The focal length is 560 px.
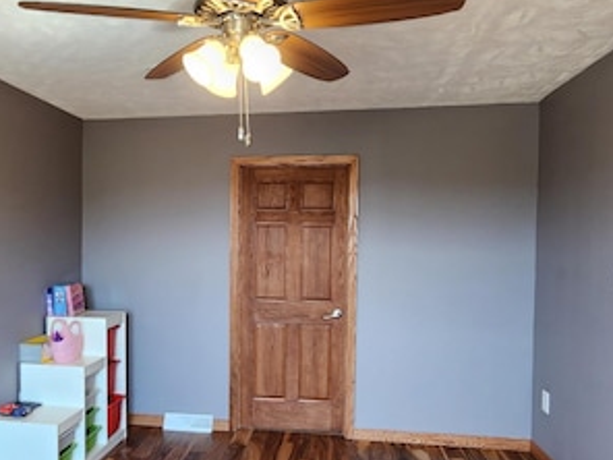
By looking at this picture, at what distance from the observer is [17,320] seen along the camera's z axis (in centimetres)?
318

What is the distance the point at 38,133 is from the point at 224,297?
1.73 m

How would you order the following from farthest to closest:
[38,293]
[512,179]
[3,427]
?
[512,179] → [38,293] → [3,427]

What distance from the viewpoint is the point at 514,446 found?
3948mm

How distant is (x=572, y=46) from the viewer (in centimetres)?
290

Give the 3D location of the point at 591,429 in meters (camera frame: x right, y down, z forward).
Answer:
(1.43, 1.04, 3.06)

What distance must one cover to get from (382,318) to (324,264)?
561 mm

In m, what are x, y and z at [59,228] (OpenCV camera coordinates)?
(-1.77, 0.00, 3.74)

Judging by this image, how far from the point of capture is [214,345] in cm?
409

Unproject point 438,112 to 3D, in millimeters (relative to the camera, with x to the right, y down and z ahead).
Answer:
(860, -788, 4073)

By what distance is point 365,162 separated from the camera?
160 inches

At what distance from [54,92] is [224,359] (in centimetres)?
220

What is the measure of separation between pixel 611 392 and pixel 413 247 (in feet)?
5.01

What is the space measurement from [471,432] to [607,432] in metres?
1.23

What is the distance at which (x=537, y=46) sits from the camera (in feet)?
9.46

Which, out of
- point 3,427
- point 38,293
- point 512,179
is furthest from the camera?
point 512,179

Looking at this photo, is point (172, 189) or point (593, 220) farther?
point (172, 189)

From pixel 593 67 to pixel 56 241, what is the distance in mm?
3385

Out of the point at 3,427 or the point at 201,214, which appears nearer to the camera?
the point at 3,427

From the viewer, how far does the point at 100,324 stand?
350 cm

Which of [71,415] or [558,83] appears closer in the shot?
[71,415]

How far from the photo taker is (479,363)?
4.00 meters

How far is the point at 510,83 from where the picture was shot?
3.55m
